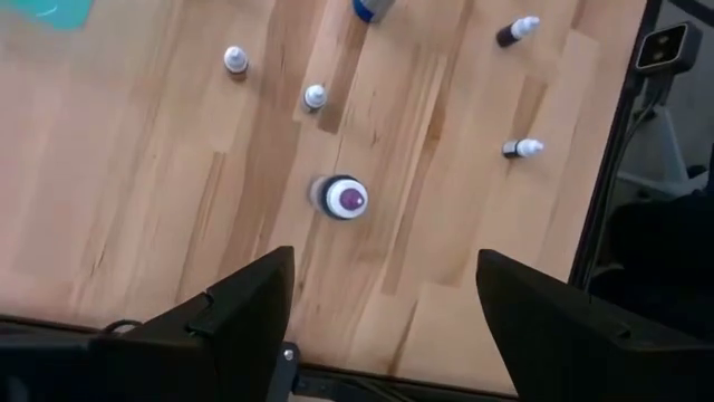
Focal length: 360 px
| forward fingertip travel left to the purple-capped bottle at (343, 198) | 139 millimeters |
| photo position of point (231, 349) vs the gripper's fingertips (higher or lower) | lower |
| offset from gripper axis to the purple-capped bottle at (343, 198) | left: 22 millimeters, down: 26 millimeters |
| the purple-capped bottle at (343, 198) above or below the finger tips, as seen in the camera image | above |
